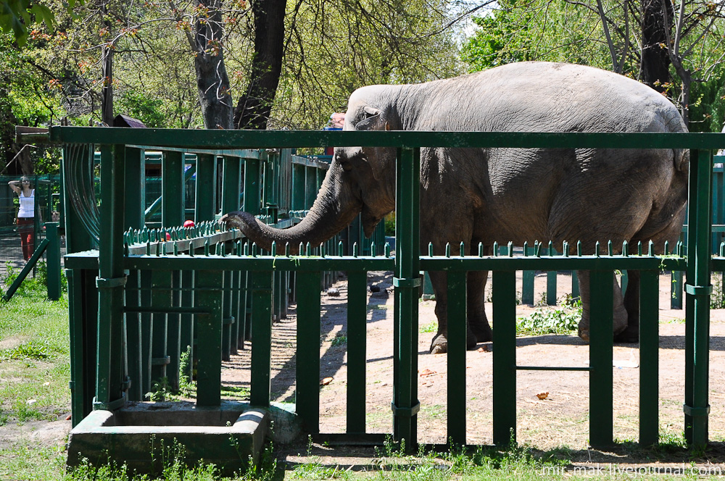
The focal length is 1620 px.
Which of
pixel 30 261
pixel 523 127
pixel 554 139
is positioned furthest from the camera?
pixel 30 261

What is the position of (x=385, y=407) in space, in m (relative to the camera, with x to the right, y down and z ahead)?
(0.13, 0.97, 9.45)

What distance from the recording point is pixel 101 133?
7305 mm

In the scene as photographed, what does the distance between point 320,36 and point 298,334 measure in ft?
87.6

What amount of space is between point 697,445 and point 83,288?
3.04 m

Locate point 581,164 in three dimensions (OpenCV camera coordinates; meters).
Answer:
(1.66, -0.58, 12.30)

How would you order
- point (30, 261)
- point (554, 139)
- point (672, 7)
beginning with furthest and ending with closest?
point (672, 7) > point (30, 261) > point (554, 139)

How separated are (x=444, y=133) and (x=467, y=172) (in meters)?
6.35

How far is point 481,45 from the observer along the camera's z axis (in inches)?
2327

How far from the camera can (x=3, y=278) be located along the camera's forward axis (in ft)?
83.8

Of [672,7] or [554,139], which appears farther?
[672,7]

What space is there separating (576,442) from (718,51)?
2998 centimetres

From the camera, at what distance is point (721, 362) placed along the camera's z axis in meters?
11.3

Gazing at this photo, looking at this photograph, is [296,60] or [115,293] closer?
[115,293]

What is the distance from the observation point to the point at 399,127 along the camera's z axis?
15078mm

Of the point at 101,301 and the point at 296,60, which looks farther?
the point at 296,60

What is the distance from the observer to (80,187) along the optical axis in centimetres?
833

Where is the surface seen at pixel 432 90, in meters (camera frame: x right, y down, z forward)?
(0.64, -1.37, 14.82)

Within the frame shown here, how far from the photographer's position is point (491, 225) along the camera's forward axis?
45.2 ft

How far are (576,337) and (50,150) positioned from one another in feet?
146

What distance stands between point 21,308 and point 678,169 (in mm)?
9203

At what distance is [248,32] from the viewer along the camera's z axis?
30.2 metres

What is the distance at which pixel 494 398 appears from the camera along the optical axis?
25.6 ft
